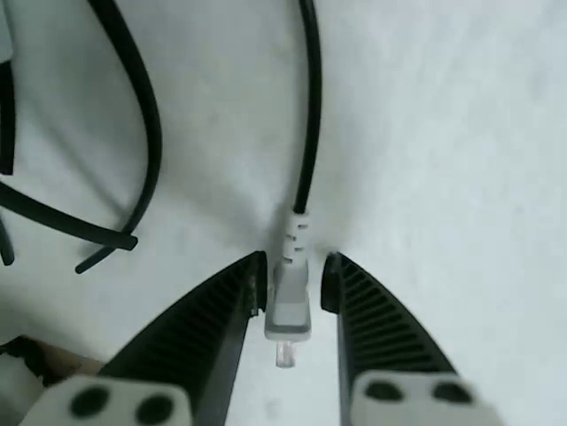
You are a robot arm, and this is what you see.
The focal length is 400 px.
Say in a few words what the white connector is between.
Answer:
The two black gripper fingers
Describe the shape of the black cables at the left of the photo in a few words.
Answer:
Long, thin and curved
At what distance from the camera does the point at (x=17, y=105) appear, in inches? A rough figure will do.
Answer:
5 in
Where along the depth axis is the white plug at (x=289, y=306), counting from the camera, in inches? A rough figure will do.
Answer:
5 in
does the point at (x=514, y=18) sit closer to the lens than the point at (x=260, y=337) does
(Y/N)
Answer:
Y
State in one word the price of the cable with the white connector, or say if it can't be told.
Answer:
Unknown
